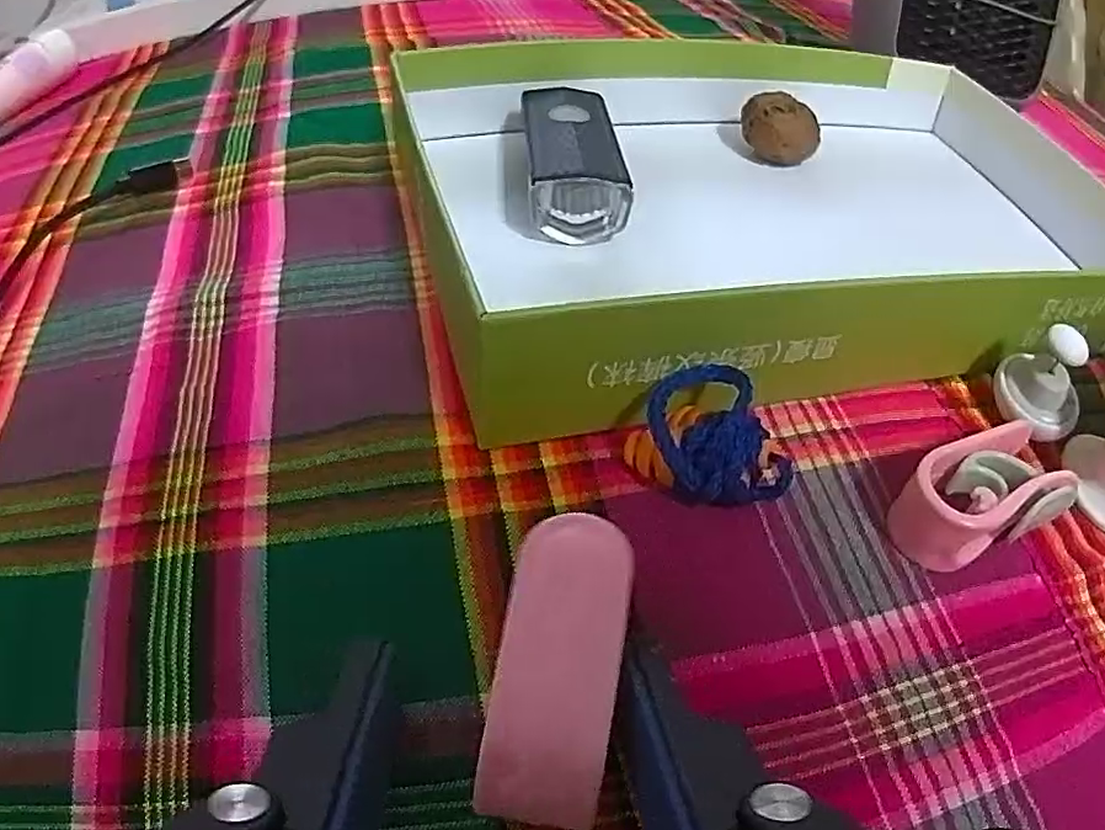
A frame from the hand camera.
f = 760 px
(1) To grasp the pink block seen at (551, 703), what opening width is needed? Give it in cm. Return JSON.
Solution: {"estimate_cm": 1.7}
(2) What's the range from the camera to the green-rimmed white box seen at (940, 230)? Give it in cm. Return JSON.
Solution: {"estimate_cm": 22.2}
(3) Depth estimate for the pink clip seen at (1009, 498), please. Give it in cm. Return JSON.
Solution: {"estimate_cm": 13.0}
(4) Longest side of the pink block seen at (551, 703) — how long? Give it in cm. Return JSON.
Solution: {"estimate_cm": 4.6}
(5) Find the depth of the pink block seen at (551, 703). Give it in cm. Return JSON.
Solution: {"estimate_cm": 10.1}
